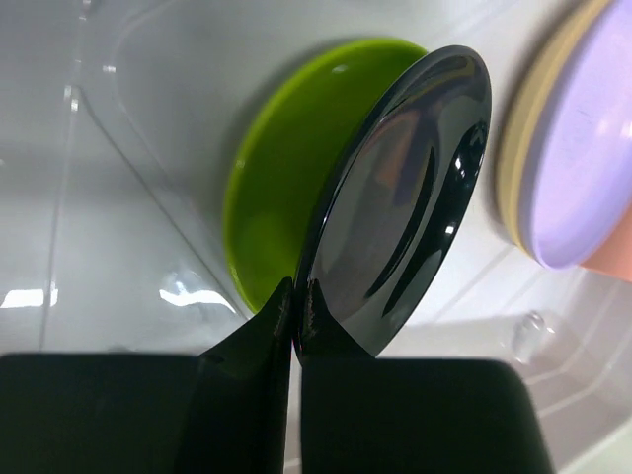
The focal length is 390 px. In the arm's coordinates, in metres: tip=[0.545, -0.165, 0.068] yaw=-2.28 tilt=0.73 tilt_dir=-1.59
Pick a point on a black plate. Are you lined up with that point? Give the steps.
Black plate: pixel (405, 187)
Spot straight below the gripper: (257, 247)
Error right in the image ≈ 0.062 m
Error up in the image ≈ 0.027 m
Image right, in the arm's axes = (cos(yaw), sin(yaw)) = (cos(-2.28), sin(-2.28)) = (-0.651, -0.759)
Image up, in the arm's axes = (-sin(yaw), cos(yaw)) = (0.759, -0.651)
Move = error right × image right + error up × image up = 0.062 × (-0.651, -0.759) + 0.027 × (0.759, -0.651) = (-0.020, -0.065) m
New position = tip + move = (0.545, -0.165) + (-0.020, -0.065) = (0.525, -0.230) m
Distance to move = √((-0.020)² + (-0.065)²) = 0.068 m
Lined up (within 0.02 m)? 0.068 ≥ 0.02, so no
